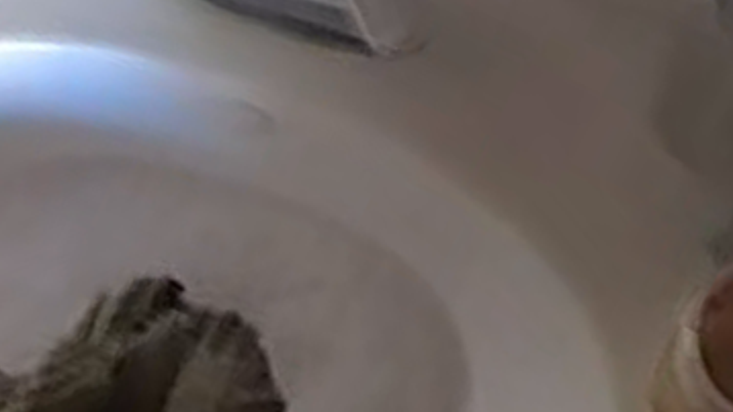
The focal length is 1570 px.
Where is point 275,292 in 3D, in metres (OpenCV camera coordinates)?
(-0.053, 0.050, 0.913)

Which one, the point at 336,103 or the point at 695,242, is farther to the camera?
the point at 336,103

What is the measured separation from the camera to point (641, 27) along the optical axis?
86.3 cm

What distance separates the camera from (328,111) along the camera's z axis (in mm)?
914

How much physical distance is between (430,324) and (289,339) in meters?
0.083

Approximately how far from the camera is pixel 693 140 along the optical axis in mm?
837

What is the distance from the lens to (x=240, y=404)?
513 mm

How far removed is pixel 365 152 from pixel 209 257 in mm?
109

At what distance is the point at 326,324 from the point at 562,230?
5.80 inches

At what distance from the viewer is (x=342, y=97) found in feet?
2.994

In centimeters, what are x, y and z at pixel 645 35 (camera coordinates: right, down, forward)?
(15.2, -9.3, 86.0)

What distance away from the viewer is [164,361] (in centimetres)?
51.8

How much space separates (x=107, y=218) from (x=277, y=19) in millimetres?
153

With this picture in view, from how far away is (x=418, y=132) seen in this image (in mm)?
909

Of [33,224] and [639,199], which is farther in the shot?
[33,224]

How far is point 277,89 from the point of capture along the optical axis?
3.000ft

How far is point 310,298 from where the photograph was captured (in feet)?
2.992

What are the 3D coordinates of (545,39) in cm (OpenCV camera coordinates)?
(10.1, -9.3, 88.5)

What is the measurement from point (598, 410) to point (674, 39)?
19.6 cm

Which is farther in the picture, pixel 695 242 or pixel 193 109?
pixel 193 109

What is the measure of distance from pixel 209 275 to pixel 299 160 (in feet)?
0.279
